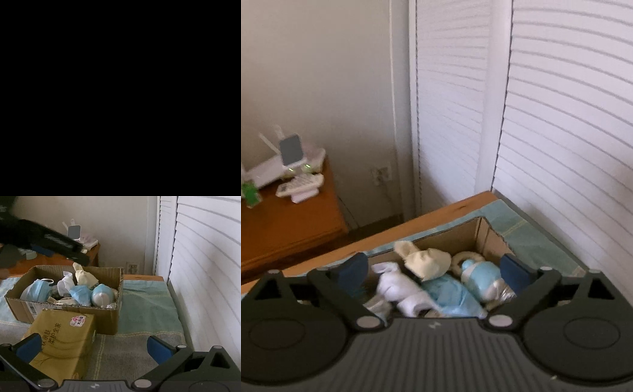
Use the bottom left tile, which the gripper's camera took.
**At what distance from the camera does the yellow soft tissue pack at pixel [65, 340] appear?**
Approximately 20.3cm.

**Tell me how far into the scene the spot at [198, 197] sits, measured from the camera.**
The spot at [198, 197] sits about 24.6cm away.

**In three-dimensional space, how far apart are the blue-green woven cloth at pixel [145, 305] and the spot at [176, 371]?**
The distance is about 29.1cm.

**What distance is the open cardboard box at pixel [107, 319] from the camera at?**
It's 26.8cm away.

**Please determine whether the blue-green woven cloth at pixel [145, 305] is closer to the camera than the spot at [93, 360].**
No.

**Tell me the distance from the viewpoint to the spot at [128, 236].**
It's roughly 93.2cm from the lens.

